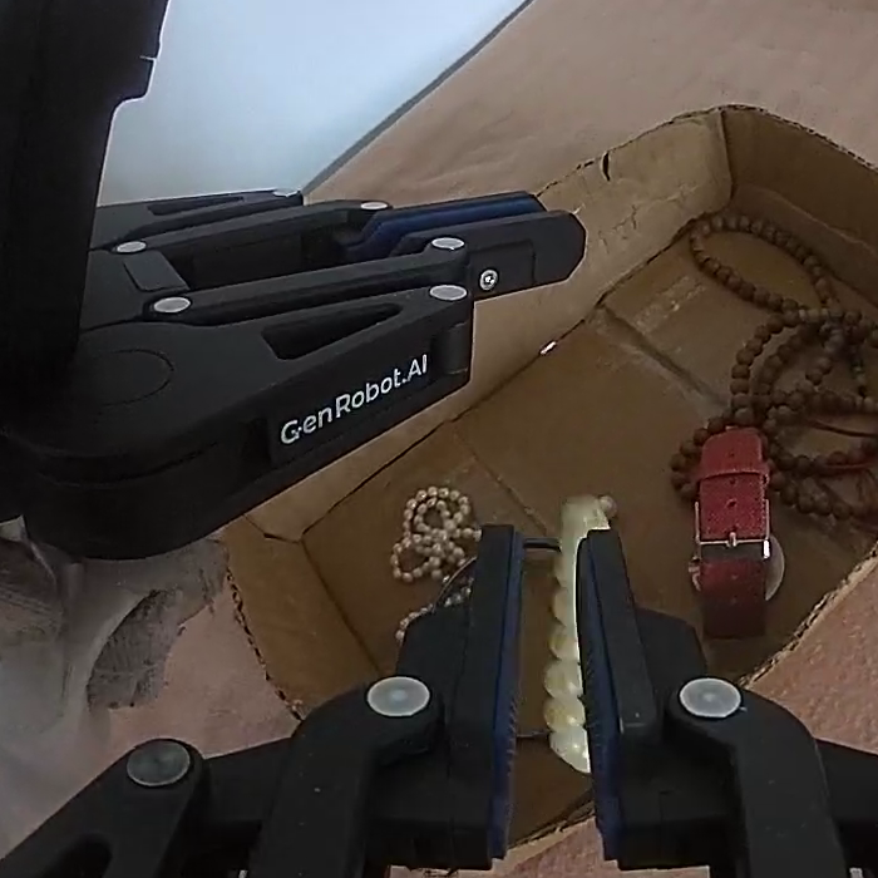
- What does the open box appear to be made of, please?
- It appears to be made of brown cardboard.
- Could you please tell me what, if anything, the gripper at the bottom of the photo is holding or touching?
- A pale, yellowish-white beaded piece is between its jaws, seemingly touching the right one.
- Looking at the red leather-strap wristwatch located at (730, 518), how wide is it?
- Approx. 2.1 centimeters
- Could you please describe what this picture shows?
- Two black robotic grippers are at a shallow cardboard box containing beaded strands and an item with a red buckled strap, with a pale beaded piece between the jaws of the nearer gripper.
